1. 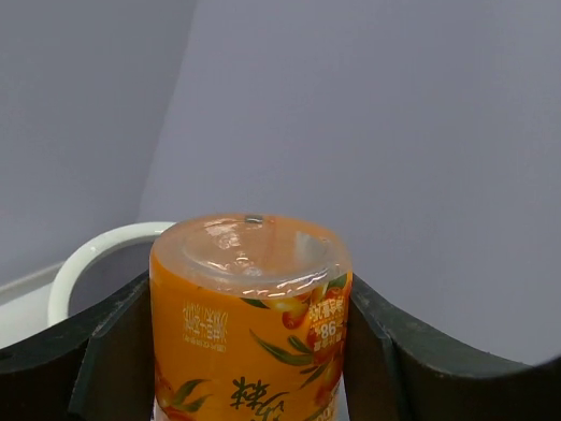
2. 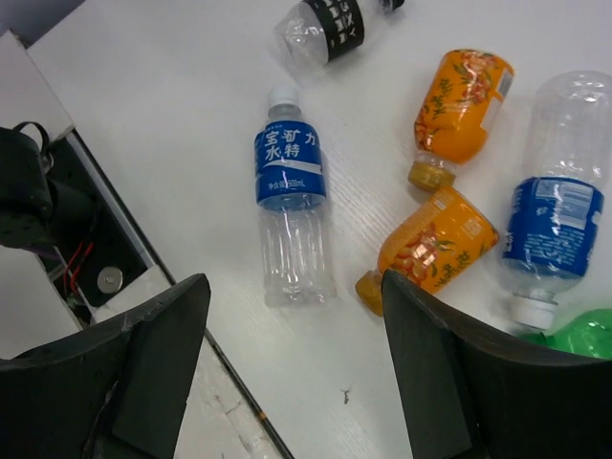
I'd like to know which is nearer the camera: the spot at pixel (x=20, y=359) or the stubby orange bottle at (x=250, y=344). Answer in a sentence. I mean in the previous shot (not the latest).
I'd say the spot at pixel (x=20, y=359).
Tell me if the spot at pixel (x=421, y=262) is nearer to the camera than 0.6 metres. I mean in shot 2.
Yes
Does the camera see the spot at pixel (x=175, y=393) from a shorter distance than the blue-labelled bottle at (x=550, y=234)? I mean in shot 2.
Yes
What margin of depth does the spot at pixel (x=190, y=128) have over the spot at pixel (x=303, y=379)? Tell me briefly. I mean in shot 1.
Estimated 0.587 metres.
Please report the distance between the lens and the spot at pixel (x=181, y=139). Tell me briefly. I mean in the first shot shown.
Depth: 0.709 metres.
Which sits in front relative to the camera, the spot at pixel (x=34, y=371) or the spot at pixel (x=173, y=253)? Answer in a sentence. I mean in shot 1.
The closer one is the spot at pixel (x=34, y=371).
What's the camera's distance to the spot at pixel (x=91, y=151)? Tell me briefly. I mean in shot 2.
Around 0.431 metres.
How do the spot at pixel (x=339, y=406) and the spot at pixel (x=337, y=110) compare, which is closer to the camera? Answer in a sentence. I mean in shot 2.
I'd say the spot at pixel (x=339, y=406).
